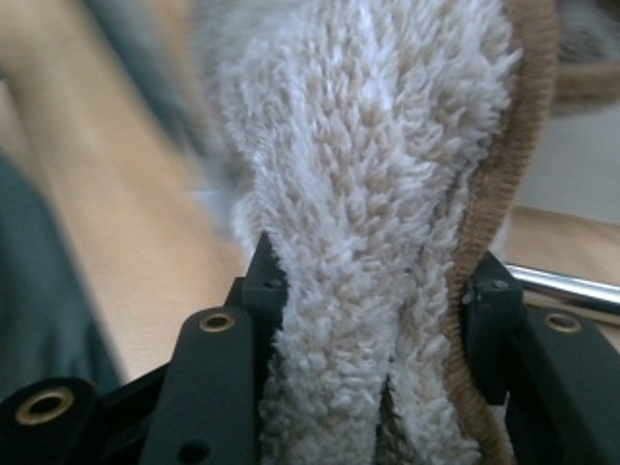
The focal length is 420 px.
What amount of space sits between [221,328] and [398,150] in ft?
0.133

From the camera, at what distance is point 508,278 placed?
0.074m

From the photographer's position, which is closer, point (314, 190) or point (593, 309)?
point (314, 190)

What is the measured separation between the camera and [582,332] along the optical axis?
0.216 feet

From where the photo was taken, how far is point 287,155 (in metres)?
0.073

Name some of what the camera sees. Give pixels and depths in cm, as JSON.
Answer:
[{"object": "chrome rail", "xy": [619, 299], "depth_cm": 10.8}]

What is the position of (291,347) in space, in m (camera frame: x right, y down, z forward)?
(-0.003, 0.020, 0.072)

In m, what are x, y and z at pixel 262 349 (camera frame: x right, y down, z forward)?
(-0.008, 0.021, 0.076)

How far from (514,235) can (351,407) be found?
0.265ft

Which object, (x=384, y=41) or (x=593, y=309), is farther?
(x=593, y=309)

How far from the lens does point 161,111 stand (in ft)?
0.550

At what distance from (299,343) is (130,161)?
115mm

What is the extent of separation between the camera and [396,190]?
67mm

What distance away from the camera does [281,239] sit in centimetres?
7.5

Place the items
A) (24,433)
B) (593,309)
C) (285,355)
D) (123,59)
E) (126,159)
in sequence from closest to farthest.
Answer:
(24,433), (285,355), (593,309), (126,159), (123,59)

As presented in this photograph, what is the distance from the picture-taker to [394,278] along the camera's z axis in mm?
70

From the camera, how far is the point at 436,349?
72 mm

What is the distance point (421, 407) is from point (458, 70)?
5.5cm
